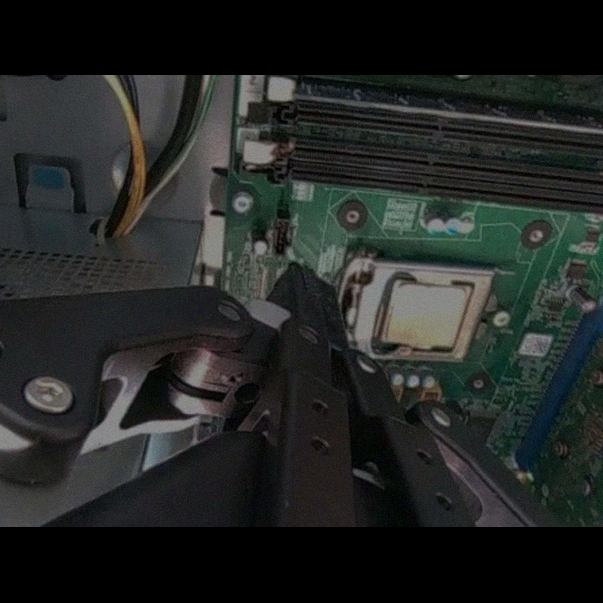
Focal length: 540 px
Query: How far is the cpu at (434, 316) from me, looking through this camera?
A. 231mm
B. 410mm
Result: A
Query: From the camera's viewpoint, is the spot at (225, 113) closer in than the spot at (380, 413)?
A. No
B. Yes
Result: A
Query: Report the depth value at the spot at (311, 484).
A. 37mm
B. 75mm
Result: B
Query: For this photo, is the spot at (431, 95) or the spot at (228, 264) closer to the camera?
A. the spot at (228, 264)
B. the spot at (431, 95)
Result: B
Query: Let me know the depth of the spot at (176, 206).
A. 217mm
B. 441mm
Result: A
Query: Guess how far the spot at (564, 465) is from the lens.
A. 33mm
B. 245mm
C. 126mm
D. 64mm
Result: B
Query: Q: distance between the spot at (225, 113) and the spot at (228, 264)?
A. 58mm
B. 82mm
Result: A
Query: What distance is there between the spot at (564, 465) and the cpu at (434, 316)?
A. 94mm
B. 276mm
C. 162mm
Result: A
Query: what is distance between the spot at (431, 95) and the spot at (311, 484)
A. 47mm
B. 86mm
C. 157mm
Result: C
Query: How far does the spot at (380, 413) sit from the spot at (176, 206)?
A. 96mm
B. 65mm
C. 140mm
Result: C
